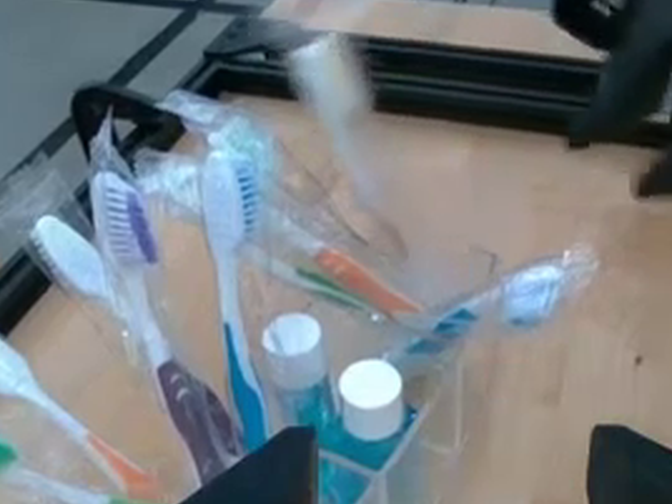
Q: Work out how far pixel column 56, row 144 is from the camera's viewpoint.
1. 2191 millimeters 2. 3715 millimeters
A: 1
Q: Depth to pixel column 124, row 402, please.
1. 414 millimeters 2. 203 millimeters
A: 1
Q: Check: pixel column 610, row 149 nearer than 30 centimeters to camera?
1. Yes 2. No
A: 2
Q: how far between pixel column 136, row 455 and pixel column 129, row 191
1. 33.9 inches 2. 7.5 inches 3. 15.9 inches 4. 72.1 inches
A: 2
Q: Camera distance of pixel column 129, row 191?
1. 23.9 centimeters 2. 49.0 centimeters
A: 1
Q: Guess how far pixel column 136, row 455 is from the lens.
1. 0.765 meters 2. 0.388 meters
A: 2
